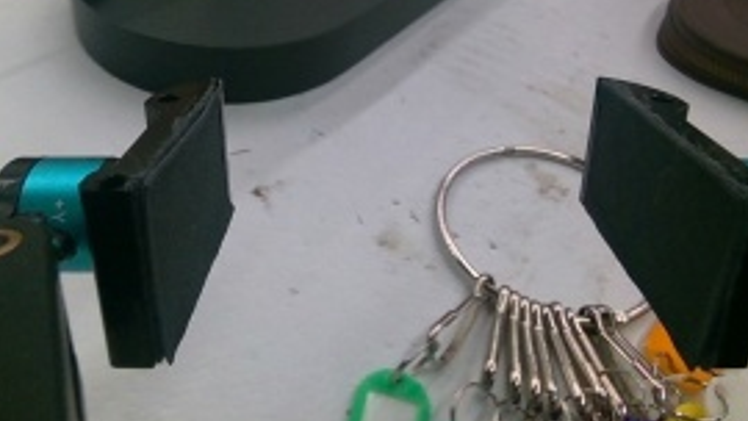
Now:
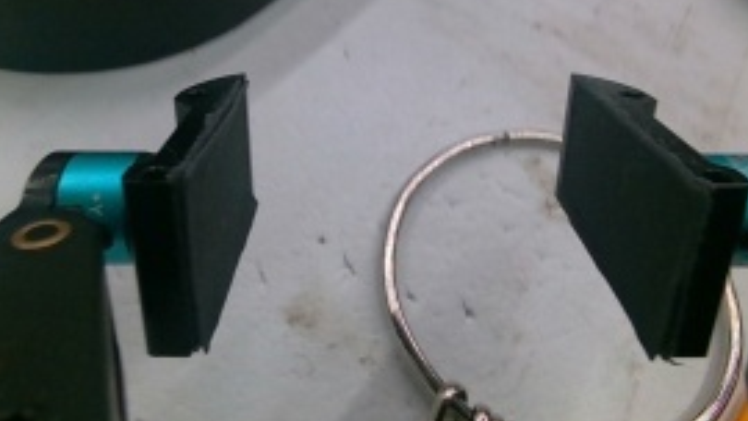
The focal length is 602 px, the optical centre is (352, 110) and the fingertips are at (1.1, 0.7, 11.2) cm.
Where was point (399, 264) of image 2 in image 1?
[447, 217]
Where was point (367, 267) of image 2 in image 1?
[426, 218]
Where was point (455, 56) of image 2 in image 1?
[475, 103]
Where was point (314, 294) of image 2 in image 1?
[394, 231]
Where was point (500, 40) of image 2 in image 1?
[505, 95]
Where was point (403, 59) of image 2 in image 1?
[440, 104]
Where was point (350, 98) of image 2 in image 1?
[407, 125]
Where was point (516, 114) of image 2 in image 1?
[518, 137]
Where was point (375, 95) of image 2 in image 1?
[423, 124]
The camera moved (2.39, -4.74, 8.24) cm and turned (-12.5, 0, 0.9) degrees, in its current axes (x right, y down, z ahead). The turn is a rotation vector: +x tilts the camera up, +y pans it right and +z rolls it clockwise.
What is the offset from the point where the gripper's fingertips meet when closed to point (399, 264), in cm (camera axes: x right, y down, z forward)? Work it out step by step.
In image 1: (447, 217)
Lens distortion: small
Corrected for the turn = (447, 217) rotated by (12.5, 0, -0.9) degrees = (446, 83)
Disparity in y = 83 - 264 = -181 px
Pixels from centre = 83 - 110 = -27 px
Depth = (focal length × move down - pixels from centre × move ahead) / disparity = (602 × (-4.74) - (-27) × 8.24) / (-181) = (-2853.48 - (-222.48)) / (-181) = -2631 / (-181) = 14.5 cm
Right of the camera = (x - centre x) × depth / focal length = (399 - 352) × 14.5 / 602 = 1.1 cm
Down from the camera = (y - centre y) × depth / focal length = (264 - 110) × 14.5 / 602 = 3.7 cm
Offset = (right, down, depth) - fingertips = (1.1, 3.7, 14.5) - (1.1, 0.7, 11.2) = (0.0, 3.0, 3.3) cm
Between the fingers? no
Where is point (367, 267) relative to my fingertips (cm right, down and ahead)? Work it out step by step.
In image 1: (426, 218)
Lens distortion: small
Corrected for the turn = (426, 218) rotated by (12.5, 0, -0.9) degrees = (426, 84)
Disparity in y = 84 - 267 = -183 px
Pixels from centre = 84 - 110 = -26 px
Depth = (focal length × move down - pixels from centre × move ahead) / disparity = (602 × (-4.74) - (-26) × 8.24) / (-183) = (-2853.48 - (-214.24)) / (-183) = -2639.24 / (-183) = 14.4 cm
Right of the camera = (x - centre x) × depth / focal length = (367 - 352) × 14.4 / 602 = 0.4 cm
Down from the camera = (y - centre y) × depth / focal length = (267 - 110) × 14.4 / 602 = 3.8 cm
Offset = (right, down, depth) - fingertips = (0.4, 3.8, 14.4) - (1.1, 0.7, 11.2) = (-0.7, 3.1, 3.2) cm
Between the fingers? no
